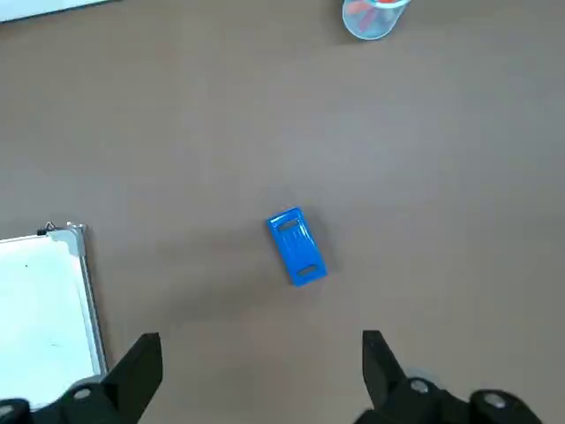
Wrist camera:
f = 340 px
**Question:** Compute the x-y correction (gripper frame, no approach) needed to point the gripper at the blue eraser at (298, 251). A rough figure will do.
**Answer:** 0.03 m to the right; 0.04 m down

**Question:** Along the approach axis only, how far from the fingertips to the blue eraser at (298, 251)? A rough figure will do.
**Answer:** 0.33 m

